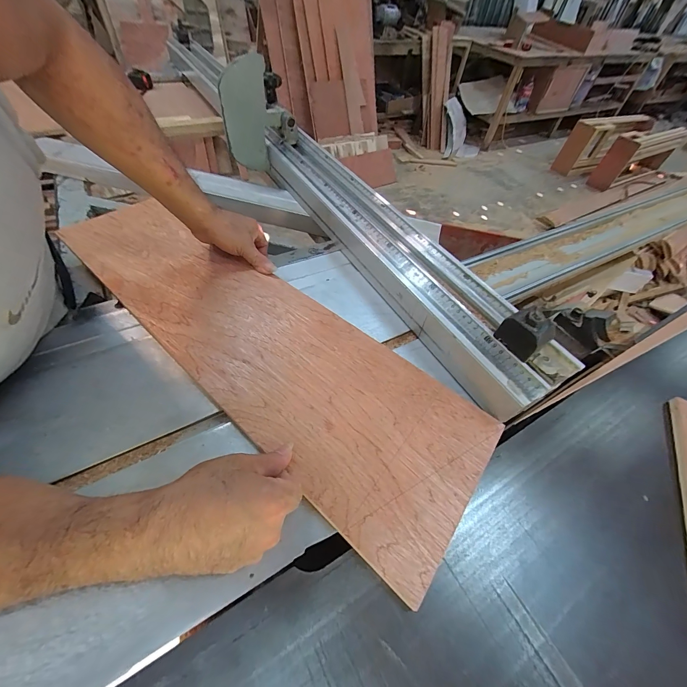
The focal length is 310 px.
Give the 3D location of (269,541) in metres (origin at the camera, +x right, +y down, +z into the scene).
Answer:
(-0.057, 0.151, 0.234)

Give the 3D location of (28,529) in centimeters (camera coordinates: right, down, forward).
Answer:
(-20.5, 12.1, 20.0)

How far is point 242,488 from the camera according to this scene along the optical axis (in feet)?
0.752

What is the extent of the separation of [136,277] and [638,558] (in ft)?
2.199

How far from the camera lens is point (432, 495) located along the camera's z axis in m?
0.299

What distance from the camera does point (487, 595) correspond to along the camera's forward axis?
10.51 inches

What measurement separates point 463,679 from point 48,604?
32.1 centimetres

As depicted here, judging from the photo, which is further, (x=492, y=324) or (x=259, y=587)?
(x=492, y=324)

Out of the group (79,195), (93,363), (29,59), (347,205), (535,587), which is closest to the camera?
(29,59)

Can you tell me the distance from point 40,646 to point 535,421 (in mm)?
495

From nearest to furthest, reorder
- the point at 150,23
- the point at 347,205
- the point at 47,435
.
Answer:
the point at 47,435
the point at 347,205
the point at 150,23

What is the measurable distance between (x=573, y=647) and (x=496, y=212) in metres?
2.737

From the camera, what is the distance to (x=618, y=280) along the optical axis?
1266 mm

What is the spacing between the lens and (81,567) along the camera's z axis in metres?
0.194

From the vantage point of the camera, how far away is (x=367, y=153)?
238.9 centimetres

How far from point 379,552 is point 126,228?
594 millimetres

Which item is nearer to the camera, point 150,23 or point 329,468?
point 329,468

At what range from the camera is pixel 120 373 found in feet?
1.208

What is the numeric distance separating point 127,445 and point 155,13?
244.3 cm

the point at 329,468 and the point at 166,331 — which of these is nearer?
the point at 329,468

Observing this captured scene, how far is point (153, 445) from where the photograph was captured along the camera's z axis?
1.071 ft

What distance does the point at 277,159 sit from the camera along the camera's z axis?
2.094 ft

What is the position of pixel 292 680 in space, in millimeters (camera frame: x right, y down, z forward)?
(-37, 246, 225)
